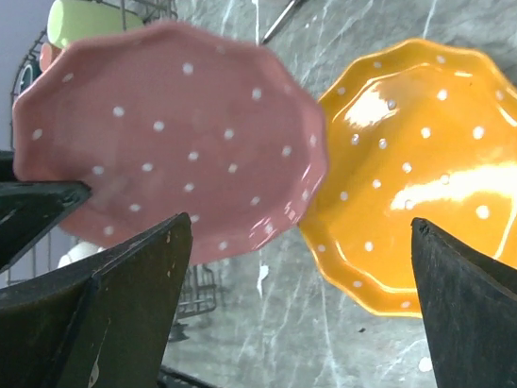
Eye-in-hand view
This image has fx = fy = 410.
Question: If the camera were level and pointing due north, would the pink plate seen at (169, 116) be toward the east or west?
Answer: west

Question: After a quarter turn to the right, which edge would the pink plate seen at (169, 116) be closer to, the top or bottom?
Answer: top

